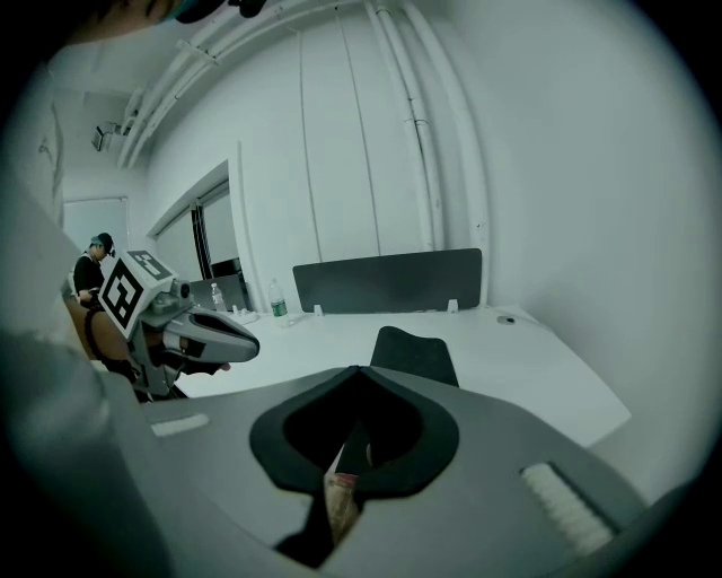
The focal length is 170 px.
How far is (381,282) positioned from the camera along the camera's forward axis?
0.678 m

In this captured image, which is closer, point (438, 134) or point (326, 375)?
point (326, 375)

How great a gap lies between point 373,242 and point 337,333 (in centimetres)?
43.2

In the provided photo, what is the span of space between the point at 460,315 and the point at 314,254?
0.727 meters

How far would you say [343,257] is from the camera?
2.695 ft

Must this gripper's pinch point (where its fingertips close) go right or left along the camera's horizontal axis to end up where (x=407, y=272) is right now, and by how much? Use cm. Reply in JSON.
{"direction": "right", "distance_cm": 18.4}

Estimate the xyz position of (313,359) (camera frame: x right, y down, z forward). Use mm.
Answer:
(-150, 229, 487)

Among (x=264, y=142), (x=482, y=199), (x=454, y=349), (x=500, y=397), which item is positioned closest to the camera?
(x=500, y=397)

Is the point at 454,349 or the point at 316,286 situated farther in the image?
the point at 316,286

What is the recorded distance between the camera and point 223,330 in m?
0.184

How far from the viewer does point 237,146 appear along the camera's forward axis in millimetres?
738

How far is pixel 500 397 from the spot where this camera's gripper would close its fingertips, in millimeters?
370

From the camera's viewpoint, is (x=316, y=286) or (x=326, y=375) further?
(x=316, y=286)

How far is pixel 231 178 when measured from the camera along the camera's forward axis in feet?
2.625

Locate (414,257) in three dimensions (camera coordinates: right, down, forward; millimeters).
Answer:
(197, -101, 615)

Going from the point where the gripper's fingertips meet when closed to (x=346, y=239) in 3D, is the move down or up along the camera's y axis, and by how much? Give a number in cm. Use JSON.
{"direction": "up", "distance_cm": 26.8}

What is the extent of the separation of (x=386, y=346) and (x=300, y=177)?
855mm

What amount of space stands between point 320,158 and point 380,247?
1.737 ft

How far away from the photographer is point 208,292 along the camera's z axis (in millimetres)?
1009

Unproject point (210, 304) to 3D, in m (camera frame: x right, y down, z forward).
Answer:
(-1.152, 0.146, 1.041)

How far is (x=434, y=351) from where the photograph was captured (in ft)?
1.441

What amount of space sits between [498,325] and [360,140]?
0.948m

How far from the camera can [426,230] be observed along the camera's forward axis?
615mm

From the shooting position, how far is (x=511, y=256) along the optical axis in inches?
23.33

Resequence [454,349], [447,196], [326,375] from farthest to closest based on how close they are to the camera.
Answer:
[447,196]
[454,349]
[326,375]

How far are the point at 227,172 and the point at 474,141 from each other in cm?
149.4

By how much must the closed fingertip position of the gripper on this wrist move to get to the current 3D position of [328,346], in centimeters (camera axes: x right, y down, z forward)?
(-10.5, 15.4, 44.6)
